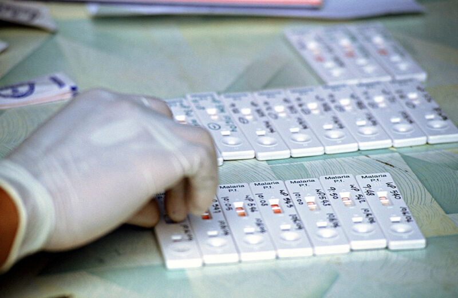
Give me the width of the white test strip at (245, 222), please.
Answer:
1.7cm
